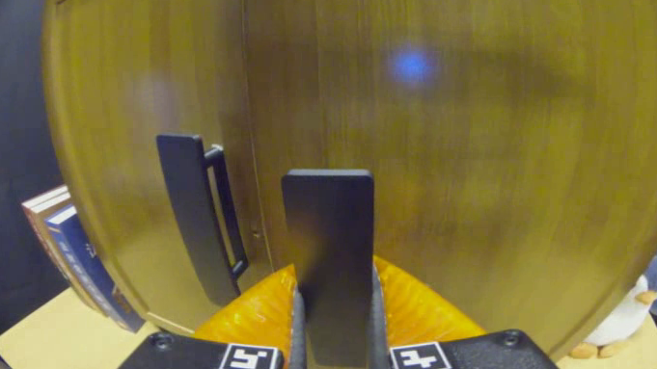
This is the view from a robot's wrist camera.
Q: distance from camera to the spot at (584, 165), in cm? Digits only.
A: 12.8
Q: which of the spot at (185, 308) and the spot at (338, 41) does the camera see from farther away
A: spot at (185, 308)
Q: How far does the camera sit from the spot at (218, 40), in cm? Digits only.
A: 13.9
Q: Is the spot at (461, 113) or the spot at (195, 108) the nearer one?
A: spot at (461, 113)
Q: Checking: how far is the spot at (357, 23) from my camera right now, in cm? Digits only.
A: 12.3
